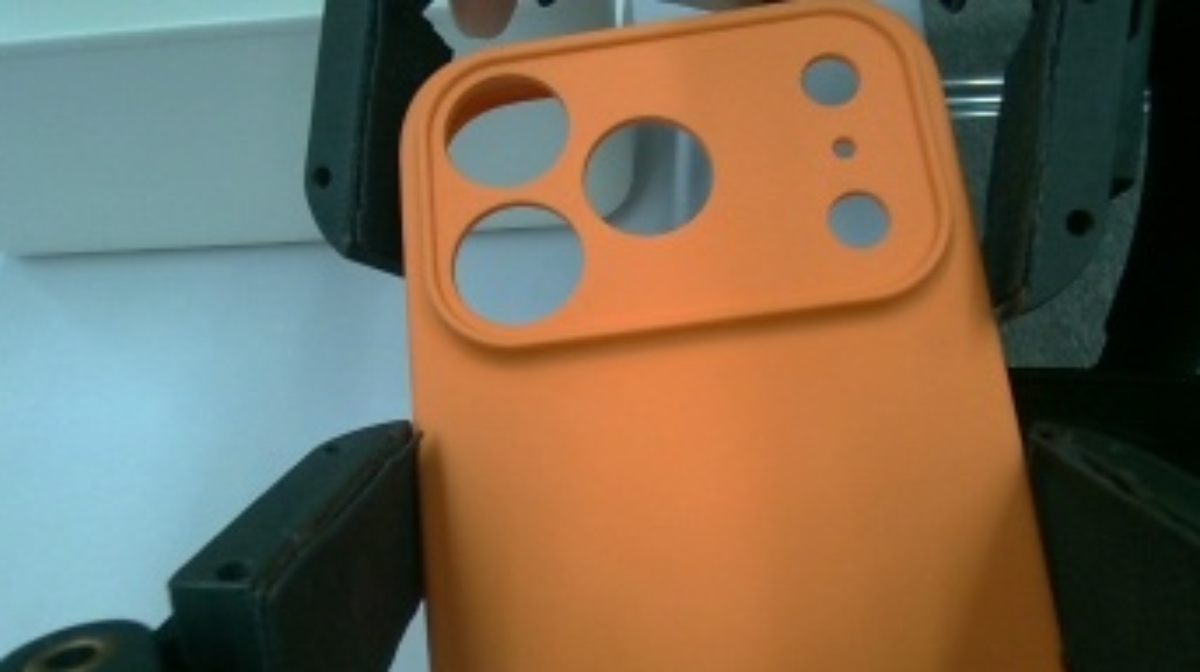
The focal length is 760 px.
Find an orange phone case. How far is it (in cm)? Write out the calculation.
Position in the image: (743, 607)
Endpoints: (424, 454), (1011, 416)
Apparent size = √((1011 - 424)² + (454 - 416)²) = 588 px
Physical size ≈ 6.8 cm
Distance = focal length · physical size / apparent size = 760 · 6.8 / 588 = 8.8 cm
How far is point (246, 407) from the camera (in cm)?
25.8
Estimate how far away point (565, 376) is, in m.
0.090
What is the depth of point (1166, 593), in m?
0.064
